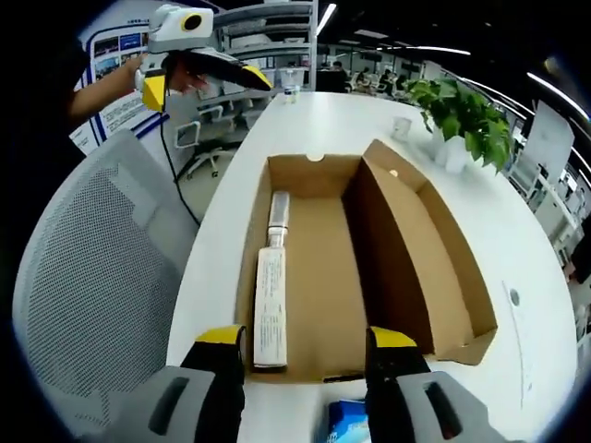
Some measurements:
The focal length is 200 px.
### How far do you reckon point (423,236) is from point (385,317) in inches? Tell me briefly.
Looks like 4.6 inches.

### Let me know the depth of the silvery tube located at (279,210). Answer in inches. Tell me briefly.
Roughly 11.3 inches from the viewpoint.

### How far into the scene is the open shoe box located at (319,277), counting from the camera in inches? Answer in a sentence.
The camera is 9.8 inches from the open shoe box located at (319,277).

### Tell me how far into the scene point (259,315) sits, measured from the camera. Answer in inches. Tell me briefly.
Maybe 6.1 inches.

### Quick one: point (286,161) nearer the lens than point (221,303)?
no

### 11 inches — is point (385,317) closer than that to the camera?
yes

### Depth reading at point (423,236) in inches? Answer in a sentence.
It's about 8.8 inches away.

